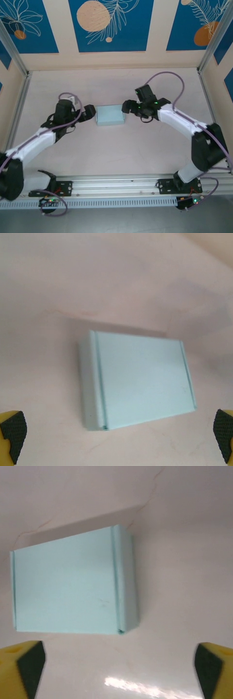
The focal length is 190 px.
the table @ (137, 687) distance to camera ... 21.0 cm
pixel (99, 498) camera distance ... 23.4 cm
estimated depth of pixel (25, 583) ... 22.9 cm
closer to camera (pixel (79, 484) vs pixel (186, 580)) ... pixel (186, 580)
closest between pixel (111, 509) and pixel (36, 638) ... pixel (111, 509)
sensor-to-pixel (173, 631) distance ... 19.5 cm
point-to-point distance the table @ (137, 687)–pixel (111, 509) ... 20.7 cm
